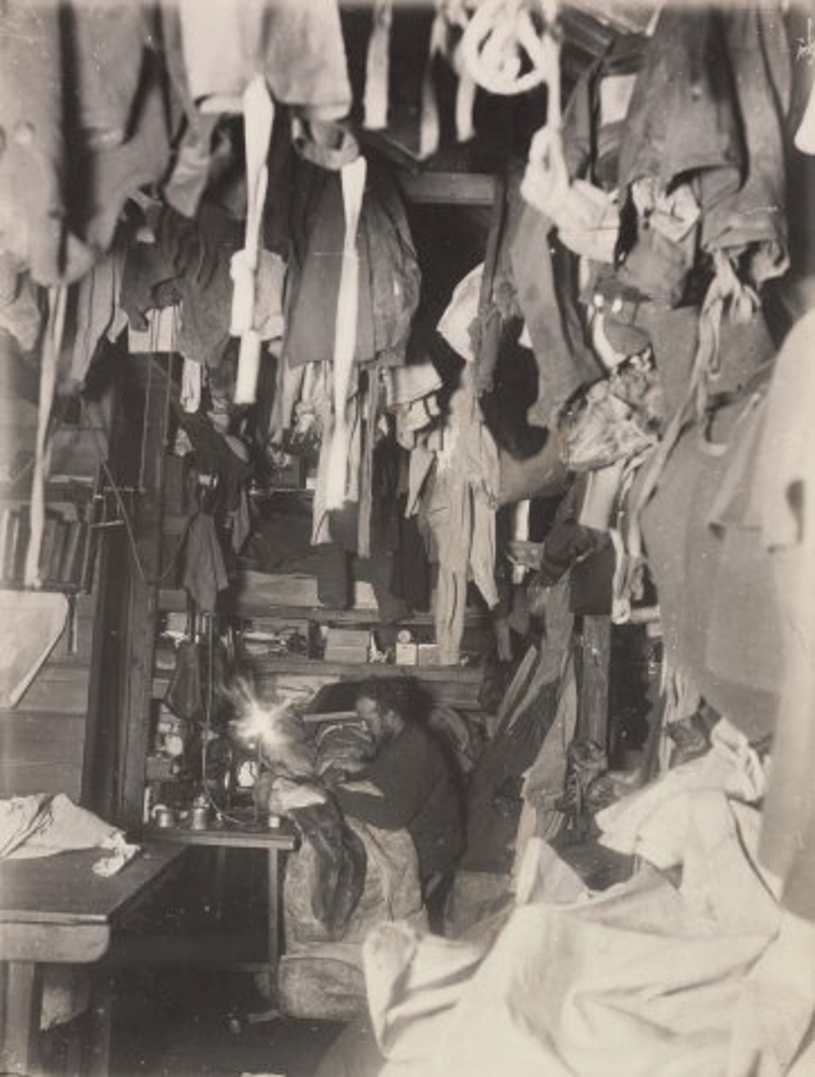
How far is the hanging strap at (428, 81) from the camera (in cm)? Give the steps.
Opposite edges: (439, 0), (426, 158)
Real span ≈ 35.5 cm
Apparent span = √((439 - 426)² + (158 - 0)²) = 159 px
Focal length ≈ 1030 px
Distance = focal length × real span / apparent span = 1030 × 35.5 / 159 = 230.0 cm
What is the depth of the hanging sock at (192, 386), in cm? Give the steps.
Opposite edges: (193, 360), (189, 413)
Real span ≈ 22.8 cm
Apparent span = √((193 - 189)² + (413 - 360)²) = 53 px
Distance = focal length × real span / apparent span = 1030 × 22.8 / 53 = 443.1 cm
